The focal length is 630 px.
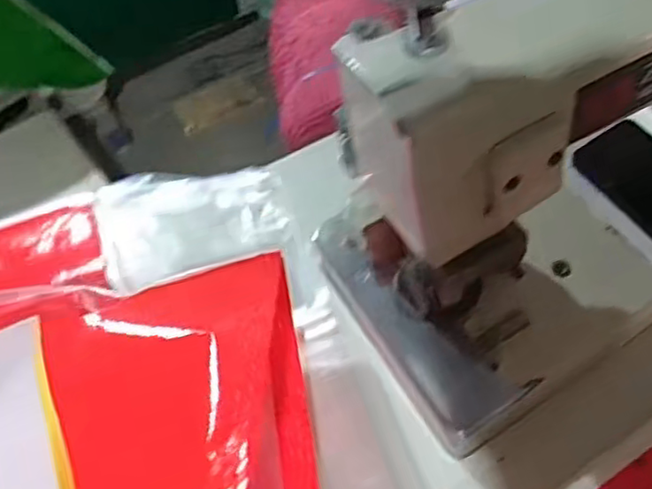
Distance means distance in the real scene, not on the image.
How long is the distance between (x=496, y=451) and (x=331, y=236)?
26.7 cm

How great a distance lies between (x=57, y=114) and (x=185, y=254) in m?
1.493

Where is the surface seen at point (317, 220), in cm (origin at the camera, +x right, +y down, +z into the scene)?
(-0.5, -2.6, 71.7)

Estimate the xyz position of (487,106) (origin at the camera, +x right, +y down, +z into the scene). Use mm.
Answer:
(86, -73, 322)

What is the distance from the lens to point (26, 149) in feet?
5.005

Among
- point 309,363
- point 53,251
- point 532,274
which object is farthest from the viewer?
point 53,251

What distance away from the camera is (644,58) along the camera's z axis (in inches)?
13.95

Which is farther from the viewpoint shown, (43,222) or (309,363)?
(43,222)

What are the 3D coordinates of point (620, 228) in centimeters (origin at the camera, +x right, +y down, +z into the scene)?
(26.2, -1.4, 52.0)

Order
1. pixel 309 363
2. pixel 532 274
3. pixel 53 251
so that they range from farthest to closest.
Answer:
pixel 53 251 → pixel 309 363 → pixel 532 274

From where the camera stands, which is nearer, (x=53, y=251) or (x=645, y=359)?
(x=645, y=359)

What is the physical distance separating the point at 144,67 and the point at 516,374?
5.709ft

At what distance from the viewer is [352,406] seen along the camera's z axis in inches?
21.16

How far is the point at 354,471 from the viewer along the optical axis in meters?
0.500

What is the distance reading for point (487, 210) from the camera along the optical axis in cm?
38.4

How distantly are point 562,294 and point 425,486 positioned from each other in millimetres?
186

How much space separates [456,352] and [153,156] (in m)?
1.740

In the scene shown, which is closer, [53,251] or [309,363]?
[309,363]

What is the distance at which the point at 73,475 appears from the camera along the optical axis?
0.413 metres

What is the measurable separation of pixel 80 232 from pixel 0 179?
938 millimetres

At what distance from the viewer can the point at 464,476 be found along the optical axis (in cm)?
48.2

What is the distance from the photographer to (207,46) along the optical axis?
1.947 metres

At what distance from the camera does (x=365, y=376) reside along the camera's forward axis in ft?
1.814
